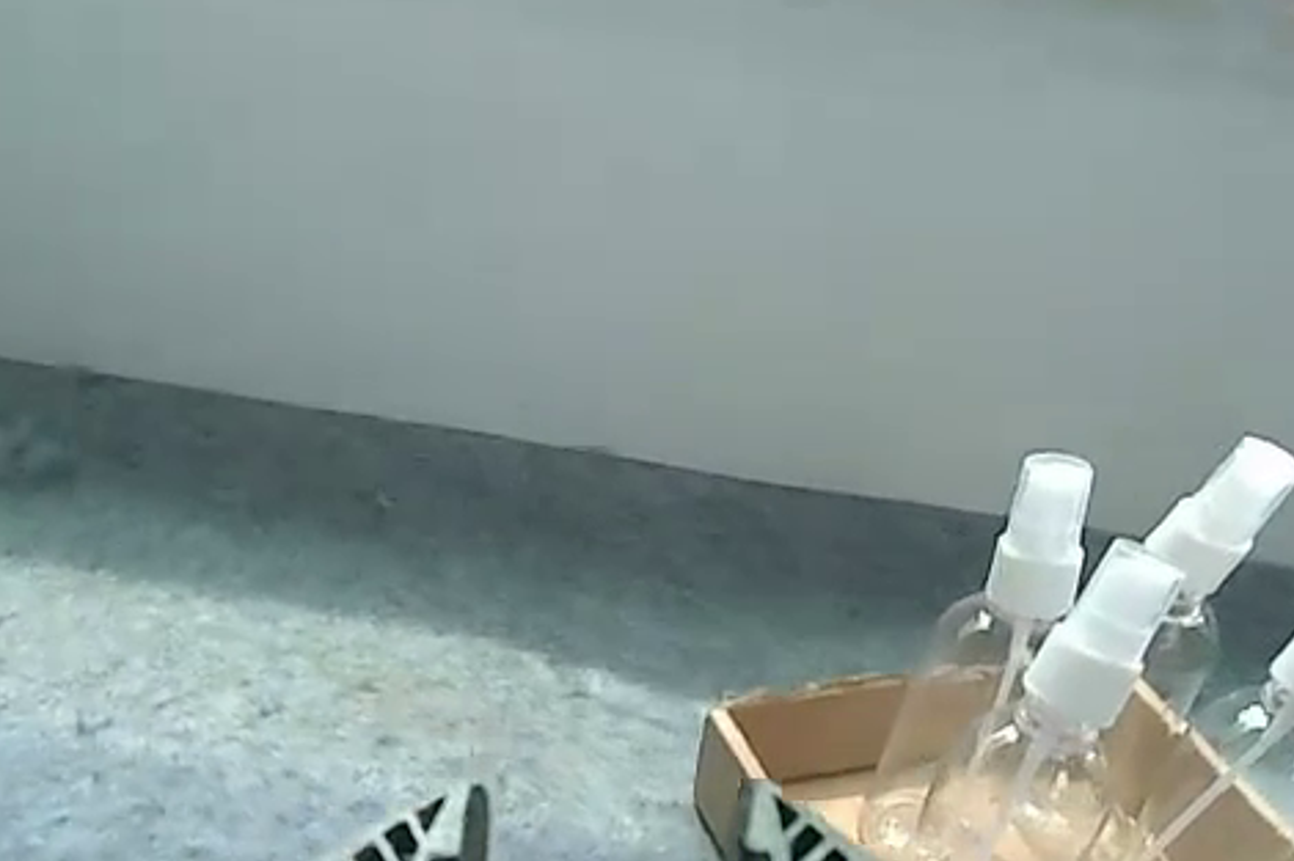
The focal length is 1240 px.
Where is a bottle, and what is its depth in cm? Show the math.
Pixel: (1207, 532)
Endpoints: (1145, 679), (1255, 439)
Size in pixels = sqrt((1255 - 1145)^2 + (679 - 439)^2) = 264 px
True size ≈ 7.7 cm
Depth = focal length * true size / size in pixels = 1240 * 7.7 / 264 = 36.2 cm
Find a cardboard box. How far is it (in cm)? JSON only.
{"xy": [810, 738], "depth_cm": 40.8}
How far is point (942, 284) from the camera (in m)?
0.521
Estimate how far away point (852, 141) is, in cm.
49.3
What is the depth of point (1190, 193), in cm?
49.0
